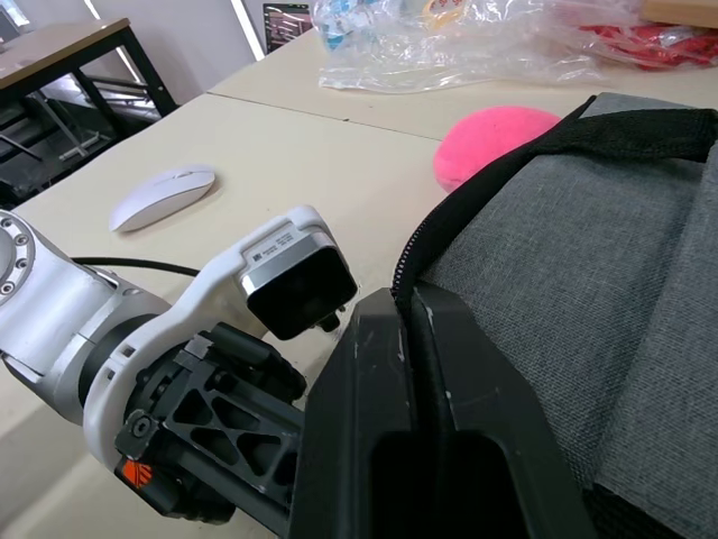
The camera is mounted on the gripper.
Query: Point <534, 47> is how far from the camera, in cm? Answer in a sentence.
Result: Point <534, 47> appears at a camera distance of 38.9 centimetres.
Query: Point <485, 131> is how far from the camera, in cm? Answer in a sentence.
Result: Point <485, 131> appears at a camera distance of 29.3 centimetres.
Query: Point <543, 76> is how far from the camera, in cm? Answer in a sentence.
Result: Point <543, 76> appears at a camera distance of 38.7 centimetres.
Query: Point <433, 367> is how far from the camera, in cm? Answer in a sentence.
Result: Point <433, 367> appears at a camera distance of 6.6 centimetres.
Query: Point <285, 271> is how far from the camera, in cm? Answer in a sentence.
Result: Point <285, 271> appears at a camera distance of 15.8 centimetres.
